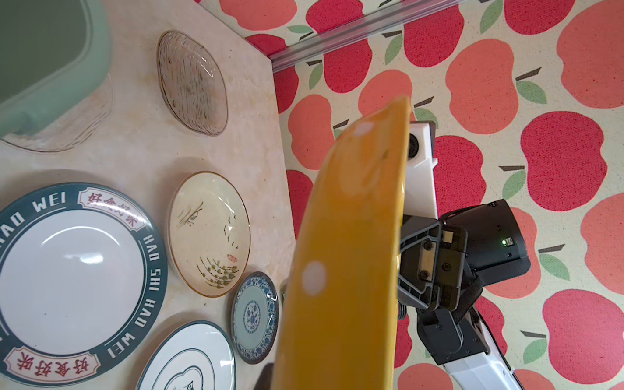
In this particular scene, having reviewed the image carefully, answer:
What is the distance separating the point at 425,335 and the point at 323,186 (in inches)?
11.76

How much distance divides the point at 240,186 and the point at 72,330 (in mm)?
341

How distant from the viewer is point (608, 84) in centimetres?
58.1

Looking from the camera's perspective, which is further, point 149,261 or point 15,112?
point 149,261

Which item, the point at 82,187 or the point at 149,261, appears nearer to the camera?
the point at 82,187

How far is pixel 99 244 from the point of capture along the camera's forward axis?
0.312 meters

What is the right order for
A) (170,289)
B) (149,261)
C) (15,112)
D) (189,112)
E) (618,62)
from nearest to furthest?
(15,112) < (149,261) < (170,289) < (189,112) < (618,62)

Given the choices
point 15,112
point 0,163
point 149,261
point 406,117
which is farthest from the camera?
point 149,261

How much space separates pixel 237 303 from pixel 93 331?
0.774ft

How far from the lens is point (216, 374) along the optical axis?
433mm

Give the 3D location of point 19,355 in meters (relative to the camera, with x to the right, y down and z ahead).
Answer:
(-0.245, 0.126, 0.235)

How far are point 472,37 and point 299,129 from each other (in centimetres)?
44.4

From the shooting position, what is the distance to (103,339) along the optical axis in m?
0.299

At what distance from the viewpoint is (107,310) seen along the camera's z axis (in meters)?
0.307

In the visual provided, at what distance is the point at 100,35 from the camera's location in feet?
0.519

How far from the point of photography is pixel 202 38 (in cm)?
53.5

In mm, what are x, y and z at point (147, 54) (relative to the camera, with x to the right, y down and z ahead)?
(-232, -183, 418)

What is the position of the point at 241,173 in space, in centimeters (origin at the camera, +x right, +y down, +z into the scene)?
(-14.1, -3.9, 58.4)

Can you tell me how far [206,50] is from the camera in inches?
20.78

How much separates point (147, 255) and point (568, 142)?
2.555ft

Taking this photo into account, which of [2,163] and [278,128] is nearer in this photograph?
[2,163]

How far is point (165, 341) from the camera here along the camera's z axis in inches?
13.87

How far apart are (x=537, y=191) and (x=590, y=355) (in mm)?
330
